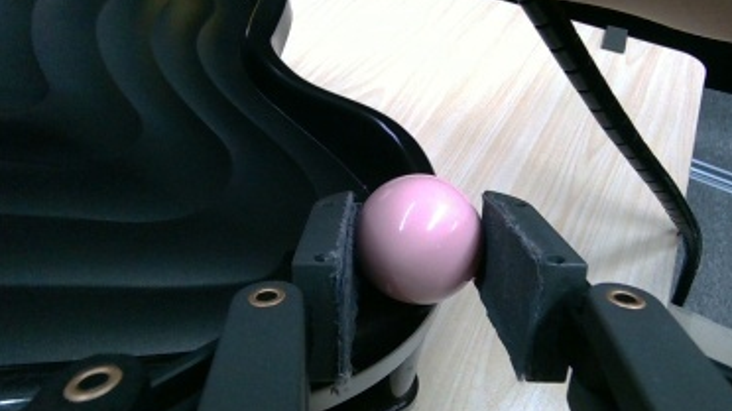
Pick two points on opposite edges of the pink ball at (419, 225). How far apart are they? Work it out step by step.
Real span ≈ 2.9 cm
Opposite edges: (419, 174), (419, 303)
Apparent span = 303 - 174 = 129 px
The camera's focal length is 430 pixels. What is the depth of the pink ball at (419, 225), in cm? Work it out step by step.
Distance from the camera = focal length · real span / apparent span = 430 · 2.9 / 129 = 9.7 cm
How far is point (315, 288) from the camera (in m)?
0.072
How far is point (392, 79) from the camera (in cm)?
36.7
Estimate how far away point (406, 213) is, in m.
0.092
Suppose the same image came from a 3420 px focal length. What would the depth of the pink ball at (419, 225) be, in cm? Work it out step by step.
Distance from the camera = focal length · real span / apparent span = 3420 · 2.9 / 129 = 76.9 cm
